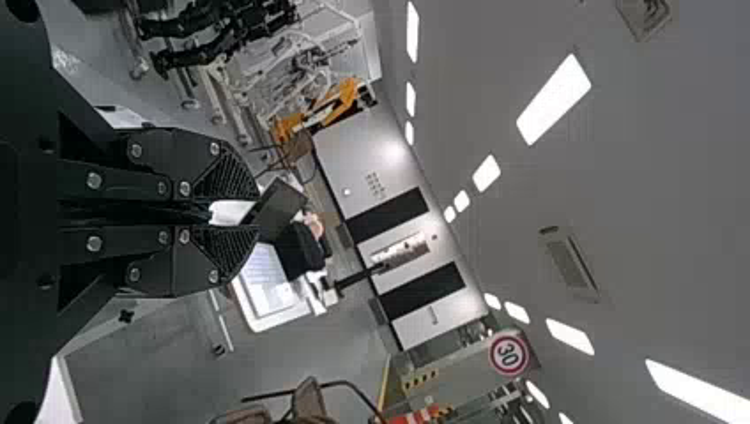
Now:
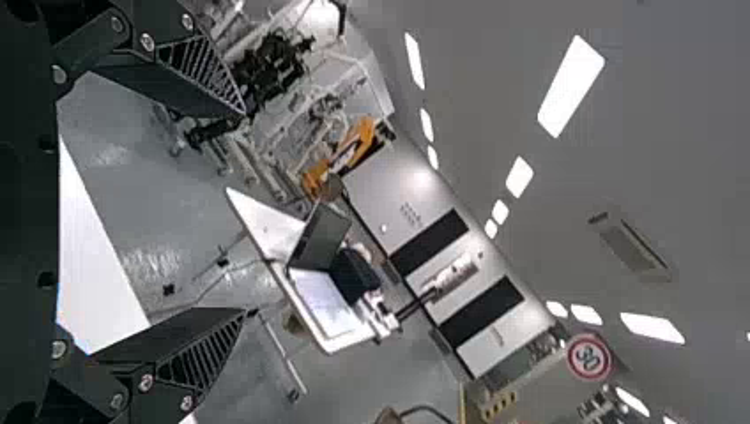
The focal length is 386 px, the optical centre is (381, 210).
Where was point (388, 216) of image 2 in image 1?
[352, 181]
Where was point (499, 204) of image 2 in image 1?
[462, 193]
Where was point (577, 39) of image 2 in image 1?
[571, 58]
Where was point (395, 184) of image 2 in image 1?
[366, 151]
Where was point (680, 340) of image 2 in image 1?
[590, 351]
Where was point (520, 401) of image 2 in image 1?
[439, 380]
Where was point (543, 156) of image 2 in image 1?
[514, 160]
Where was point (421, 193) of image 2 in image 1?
[390, 165]
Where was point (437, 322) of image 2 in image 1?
[379, 292]
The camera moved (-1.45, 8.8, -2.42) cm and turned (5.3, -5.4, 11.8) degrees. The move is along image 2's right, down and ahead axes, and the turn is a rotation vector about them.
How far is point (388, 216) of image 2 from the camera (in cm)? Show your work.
Match in image 1: (352, 181)
Lens distortion: small
Corrected for the turn = (352, 181) rotated by (-5.3, 5.4, -11.8) degrees = (387, 219)
Disparity in y = 219 − 216 = 3 px, too small to triangulate
Estimated depth ≈ 910.9 cm
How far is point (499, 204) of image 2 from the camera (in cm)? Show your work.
Match in image 1: (462, 193)
Lens distortion: small
Corrected for the turn = (462, 193) rotated by (-5.3, 5.4, -11.8) degrees = (499, 208)
Disparity in y = 208 − 204 = 4 px, too small to triangulate
Estimated depth ≈ 691.6 cm
